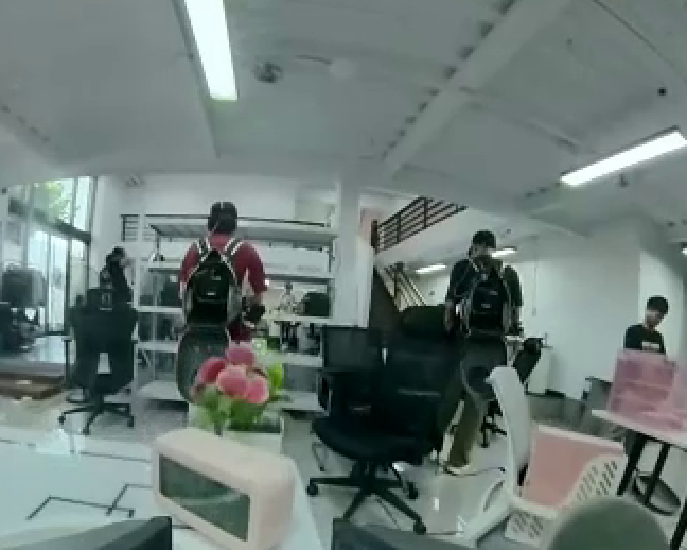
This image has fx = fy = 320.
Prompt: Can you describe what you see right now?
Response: I see a bright open office with black swivel chairs, metal shelving, a few people, some wearing backpacks, and a white table in front with a pale pink clock and a small flower pot.

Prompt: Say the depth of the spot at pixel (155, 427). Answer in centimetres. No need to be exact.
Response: 209 cm

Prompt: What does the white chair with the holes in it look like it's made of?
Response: It looks like plastic.

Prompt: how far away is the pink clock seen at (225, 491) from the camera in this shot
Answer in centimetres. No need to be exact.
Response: 19 cm

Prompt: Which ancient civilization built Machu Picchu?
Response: The Inca.

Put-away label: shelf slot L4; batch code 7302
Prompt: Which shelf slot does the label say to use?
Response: Shelf slot L4.

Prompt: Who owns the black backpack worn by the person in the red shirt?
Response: I can't tell who owns it from the picture.

